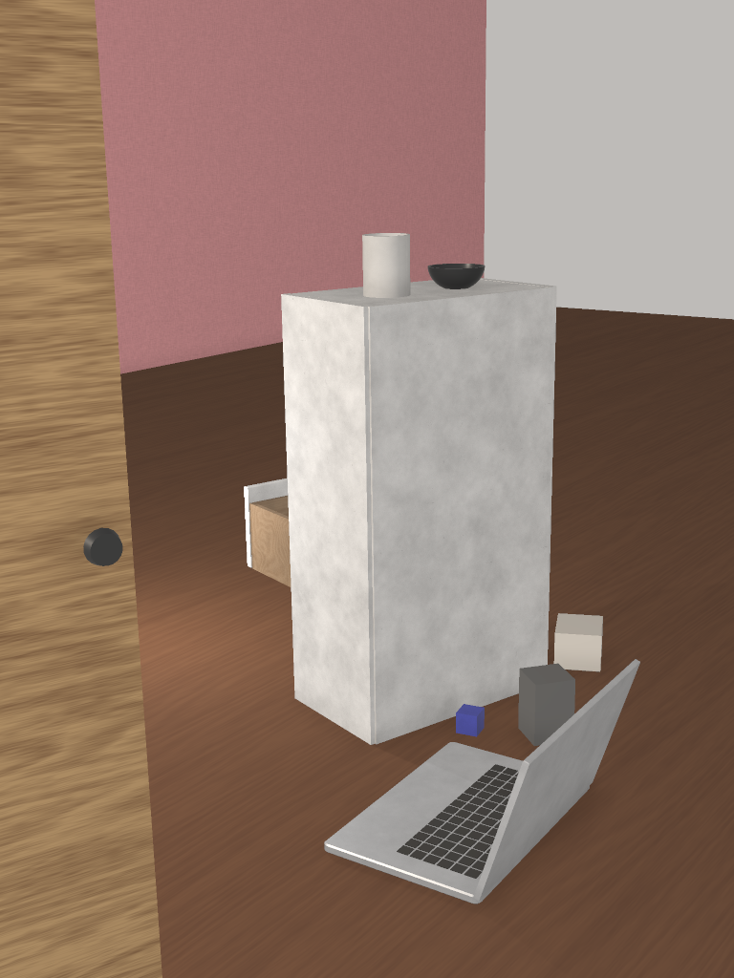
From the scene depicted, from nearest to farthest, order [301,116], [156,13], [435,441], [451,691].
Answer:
[435,441] → [451,691] → [156,13] → [301,116]

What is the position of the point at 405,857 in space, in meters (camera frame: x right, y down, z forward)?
(0.047, 0.452, 1.519)

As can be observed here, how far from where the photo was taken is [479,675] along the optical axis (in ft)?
6.342

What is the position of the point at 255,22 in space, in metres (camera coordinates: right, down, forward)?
(-0.471, -1.975, 5.238)

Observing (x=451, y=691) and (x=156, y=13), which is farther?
(x=156, y=13)

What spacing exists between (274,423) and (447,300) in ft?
7.507

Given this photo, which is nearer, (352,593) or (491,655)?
(352,593)

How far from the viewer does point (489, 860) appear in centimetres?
141.3

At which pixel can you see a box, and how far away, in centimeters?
(578, 642), 206.5 centimeters

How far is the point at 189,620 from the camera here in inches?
91.72

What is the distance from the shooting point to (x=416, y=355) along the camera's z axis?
67.96 inches

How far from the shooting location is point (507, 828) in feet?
4.590

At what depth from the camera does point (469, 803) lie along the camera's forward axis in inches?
64.50

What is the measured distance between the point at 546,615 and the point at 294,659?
410mm

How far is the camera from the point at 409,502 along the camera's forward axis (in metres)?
1.775

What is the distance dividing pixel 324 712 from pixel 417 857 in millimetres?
439

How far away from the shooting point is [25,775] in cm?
91.0

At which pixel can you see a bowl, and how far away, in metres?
[456, 275], 1.822 metres

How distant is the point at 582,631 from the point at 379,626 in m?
0.447
